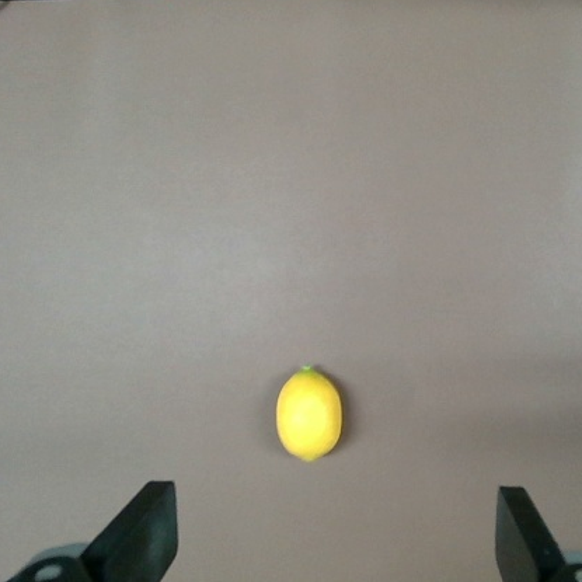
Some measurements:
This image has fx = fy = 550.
What's the approach-axis offset to the lemon from the fingertips?
A) 157.8 centimetres
B) 32.9 centimetres
C) 72.0 centimetres
Answer: B
Quick one: lateral offset from the jaws to the lemon?
A) 4.7 centimetres left
B) 4.7 centimetres right
Answer: A
